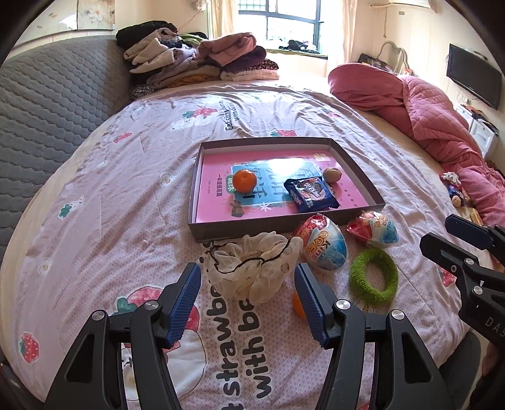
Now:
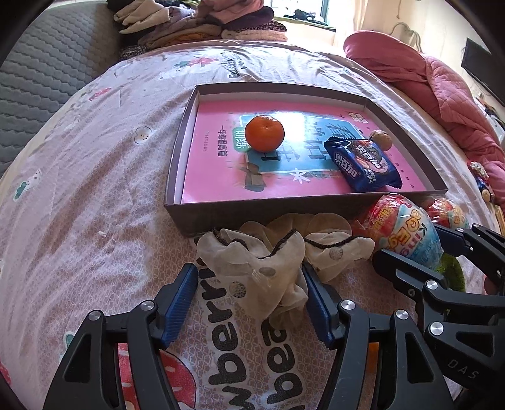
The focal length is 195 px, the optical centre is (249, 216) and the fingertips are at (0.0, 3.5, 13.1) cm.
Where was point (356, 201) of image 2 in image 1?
[297, 219]
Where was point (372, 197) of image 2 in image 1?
[306, 217]
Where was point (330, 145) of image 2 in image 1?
[287, 185]
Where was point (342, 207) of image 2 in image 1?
[288, 223]
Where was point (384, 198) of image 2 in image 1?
[308, 220]
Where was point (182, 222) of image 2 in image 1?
[196, 233]
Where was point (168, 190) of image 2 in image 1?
[187, 217]
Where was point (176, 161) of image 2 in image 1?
[191, 200]
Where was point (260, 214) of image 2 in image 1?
[237, 228]
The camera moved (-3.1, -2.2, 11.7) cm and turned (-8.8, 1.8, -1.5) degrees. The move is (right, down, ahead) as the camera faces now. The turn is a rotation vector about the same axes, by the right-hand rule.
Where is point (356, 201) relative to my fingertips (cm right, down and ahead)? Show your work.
Same point in image 1: (297, 219)
Lens distortion: too large to triangulate
Depth ≈ 12.9 cm
Right of the camera ≈ 7.9 cm
Down from the camera ≈ -1.1 cm
Offset = (right, down, depth) − fingertips = (7.9, -1.1, 12.9) − (0.0, 3.5, 13.1) = (7.9, -4.6, -0.2) cm
Would closing now pinch that exact spot? no
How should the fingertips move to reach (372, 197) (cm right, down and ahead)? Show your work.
Same point in image 1: (306, 217)
Lens distortion: too large to triangulate
Depth ≈ 12.7 cm
Right of the camera ≈ 9.4 cm
Down from the camera ≈ -1.4 cm
Offset = (right, down, depth) − fingertips = (9.4, -1.4, 12.7) − (0.0, 3.5, 13.1) = (9.4, -4.9, -0.4) cm
Would closing now pinch that exact spot? no
